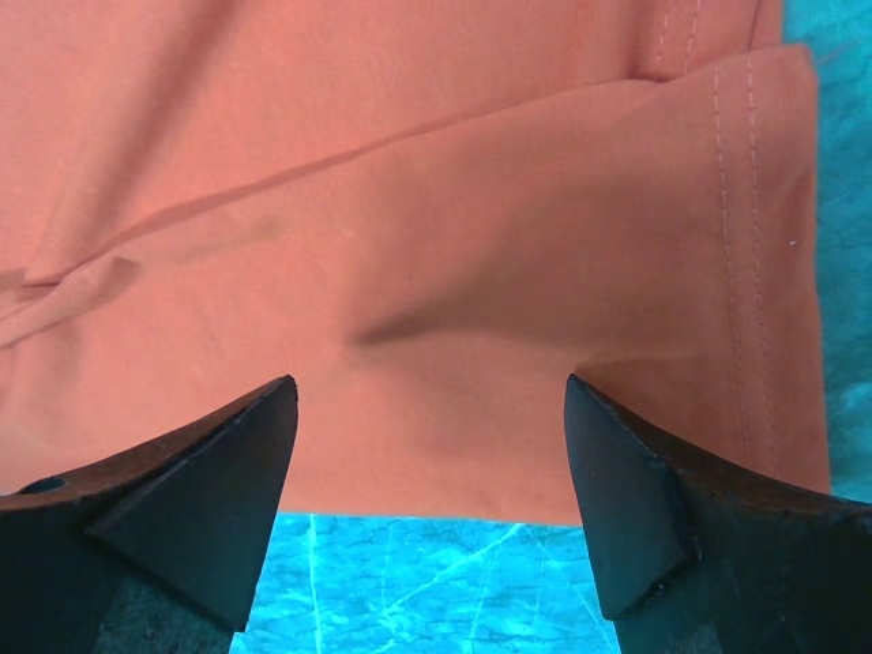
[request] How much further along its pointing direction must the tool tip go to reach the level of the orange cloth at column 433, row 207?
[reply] 3.7 centimetres
